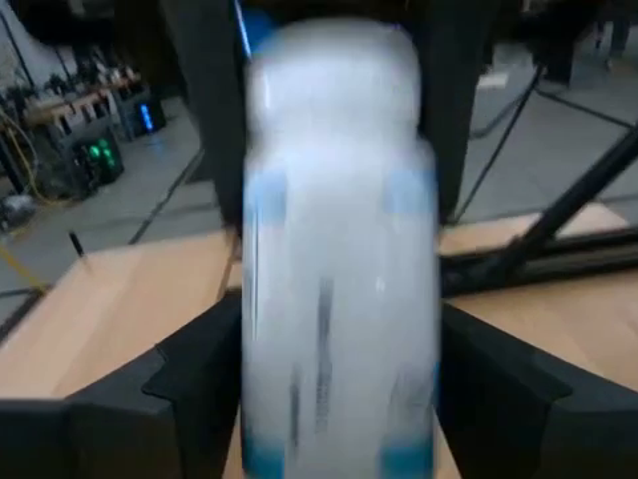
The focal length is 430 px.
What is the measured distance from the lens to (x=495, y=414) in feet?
0.24

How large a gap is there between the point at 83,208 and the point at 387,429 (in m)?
4.29

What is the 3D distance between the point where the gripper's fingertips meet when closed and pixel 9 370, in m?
0.33

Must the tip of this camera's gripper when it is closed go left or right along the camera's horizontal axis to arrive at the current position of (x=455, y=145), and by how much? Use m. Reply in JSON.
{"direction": "right", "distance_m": 0.025}

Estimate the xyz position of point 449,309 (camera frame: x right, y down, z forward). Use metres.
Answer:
(0.028, 0.015, 0.097)

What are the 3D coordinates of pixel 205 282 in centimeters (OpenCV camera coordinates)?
(-10.7, 4.0, 39.6)

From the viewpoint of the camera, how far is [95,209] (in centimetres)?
366.7

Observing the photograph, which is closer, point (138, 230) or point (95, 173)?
point (138, 230)

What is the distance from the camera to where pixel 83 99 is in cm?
426.6

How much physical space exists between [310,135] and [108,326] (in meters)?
0.34

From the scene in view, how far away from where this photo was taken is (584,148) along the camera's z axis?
302.7 centimetres

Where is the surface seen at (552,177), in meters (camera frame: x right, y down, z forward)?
(1.418, -0.377, 2.729)

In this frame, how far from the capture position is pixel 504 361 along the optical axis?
0.07 m

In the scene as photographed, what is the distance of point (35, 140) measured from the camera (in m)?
3.99

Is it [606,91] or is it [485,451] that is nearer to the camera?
[485,451]

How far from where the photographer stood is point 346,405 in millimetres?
69

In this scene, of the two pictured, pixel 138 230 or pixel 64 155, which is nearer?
pixel 138 230

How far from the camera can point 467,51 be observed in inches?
3.52

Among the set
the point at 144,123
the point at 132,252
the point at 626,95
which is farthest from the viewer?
the point at 144,123

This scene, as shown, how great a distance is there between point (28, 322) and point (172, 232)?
270.5cm

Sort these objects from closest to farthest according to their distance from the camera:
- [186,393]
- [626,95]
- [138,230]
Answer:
[186,393]
[138,230]
[626,95]

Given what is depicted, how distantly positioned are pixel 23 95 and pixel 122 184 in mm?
1229

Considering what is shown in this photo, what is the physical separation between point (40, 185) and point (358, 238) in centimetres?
491.2

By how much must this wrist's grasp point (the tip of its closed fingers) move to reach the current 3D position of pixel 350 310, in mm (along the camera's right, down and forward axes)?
(3, -9, -40)

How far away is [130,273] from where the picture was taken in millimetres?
437

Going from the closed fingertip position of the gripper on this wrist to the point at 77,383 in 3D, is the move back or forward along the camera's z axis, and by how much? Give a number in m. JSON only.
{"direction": "forward", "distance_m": 0.185}
